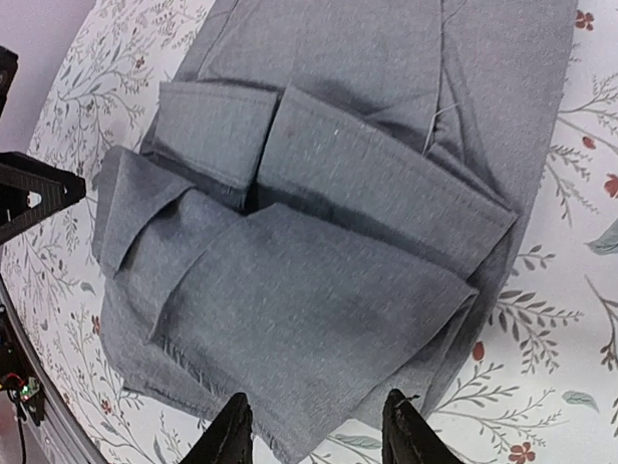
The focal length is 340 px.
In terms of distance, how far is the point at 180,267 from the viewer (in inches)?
5.37

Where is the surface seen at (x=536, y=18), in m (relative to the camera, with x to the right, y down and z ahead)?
(0.115, -0.108, 0.123)

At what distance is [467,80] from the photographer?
0.454 ft

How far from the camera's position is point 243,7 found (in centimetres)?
20.8

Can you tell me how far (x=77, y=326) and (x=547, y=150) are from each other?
1.270 feet

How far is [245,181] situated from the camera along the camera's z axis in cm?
16.7

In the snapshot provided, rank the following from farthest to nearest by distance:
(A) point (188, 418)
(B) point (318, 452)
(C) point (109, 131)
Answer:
(C) point (109, 131) → (A) point (188, 418) → (B) point (318, 452)

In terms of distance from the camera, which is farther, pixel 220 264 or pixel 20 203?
pixel 20 203

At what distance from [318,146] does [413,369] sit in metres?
0.106

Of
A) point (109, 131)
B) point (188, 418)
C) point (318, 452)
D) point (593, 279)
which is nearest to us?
point (593, 279)

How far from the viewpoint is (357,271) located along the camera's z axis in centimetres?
13.3

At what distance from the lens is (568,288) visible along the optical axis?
0.124 m

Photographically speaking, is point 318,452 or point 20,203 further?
point 20,203

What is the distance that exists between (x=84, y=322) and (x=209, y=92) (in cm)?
24.2

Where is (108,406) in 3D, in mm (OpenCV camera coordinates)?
(-181, 157, 245)

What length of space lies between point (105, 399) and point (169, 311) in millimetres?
204

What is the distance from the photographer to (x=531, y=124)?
0.125m

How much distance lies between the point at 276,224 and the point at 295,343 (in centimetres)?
4.9

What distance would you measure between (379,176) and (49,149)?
0.436 metres

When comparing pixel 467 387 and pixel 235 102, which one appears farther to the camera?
pixel 235 102

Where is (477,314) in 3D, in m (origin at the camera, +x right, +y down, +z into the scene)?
(0.071, 0.035, 0.130)

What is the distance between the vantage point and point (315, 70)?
16.4 centimetres

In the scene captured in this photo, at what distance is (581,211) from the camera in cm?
12.5
